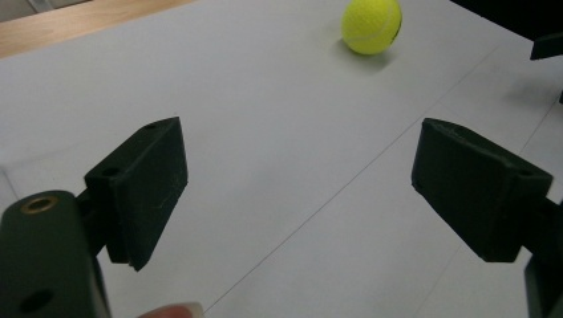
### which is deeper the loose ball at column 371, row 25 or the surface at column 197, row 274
It's the loose ball at column 371, row 25.

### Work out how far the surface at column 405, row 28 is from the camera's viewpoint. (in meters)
Roughly 0.396 m.

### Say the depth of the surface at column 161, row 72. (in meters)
That's 0.284 m.

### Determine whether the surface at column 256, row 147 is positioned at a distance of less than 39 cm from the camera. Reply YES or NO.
YES

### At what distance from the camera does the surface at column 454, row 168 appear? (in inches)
Somewhere near 3.3 in.

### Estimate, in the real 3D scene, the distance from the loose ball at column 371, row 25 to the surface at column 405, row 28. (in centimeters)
Somewhere around 13.0 cm.

